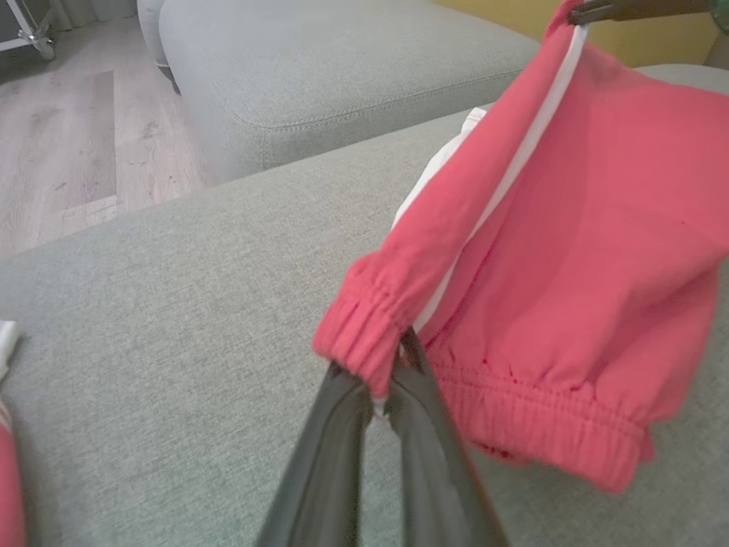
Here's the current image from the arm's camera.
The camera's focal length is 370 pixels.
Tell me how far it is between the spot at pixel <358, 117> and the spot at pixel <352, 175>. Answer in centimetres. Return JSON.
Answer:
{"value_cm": 23.7}
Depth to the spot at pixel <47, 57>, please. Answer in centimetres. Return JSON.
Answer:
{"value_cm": 193.8}
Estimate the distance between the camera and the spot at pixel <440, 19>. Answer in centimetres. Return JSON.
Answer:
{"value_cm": 67.9}
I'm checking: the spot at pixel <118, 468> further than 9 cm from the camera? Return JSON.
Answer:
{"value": true}
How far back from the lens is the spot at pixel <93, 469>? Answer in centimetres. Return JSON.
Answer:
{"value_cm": 14.0}
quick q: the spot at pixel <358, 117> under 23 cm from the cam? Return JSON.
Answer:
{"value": false}
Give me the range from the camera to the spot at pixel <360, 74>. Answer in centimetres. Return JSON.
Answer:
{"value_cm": 51.4}
